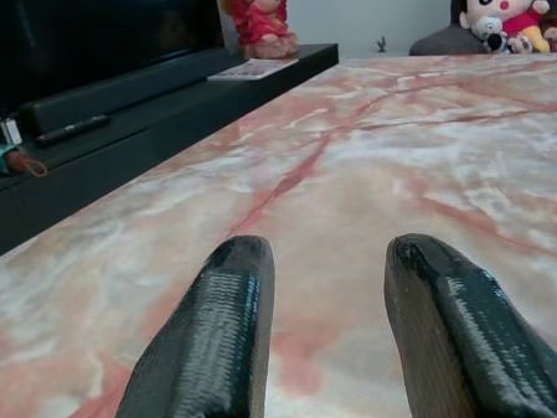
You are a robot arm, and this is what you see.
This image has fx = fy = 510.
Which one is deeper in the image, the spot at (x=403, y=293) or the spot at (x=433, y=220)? spot at (x=433, y=220)
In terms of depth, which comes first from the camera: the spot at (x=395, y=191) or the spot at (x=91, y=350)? spot at (x=91, y=350)
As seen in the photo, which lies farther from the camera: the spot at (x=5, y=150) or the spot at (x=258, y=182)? spot at (x=5, y=150)
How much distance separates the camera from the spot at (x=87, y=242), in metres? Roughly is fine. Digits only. 0.37
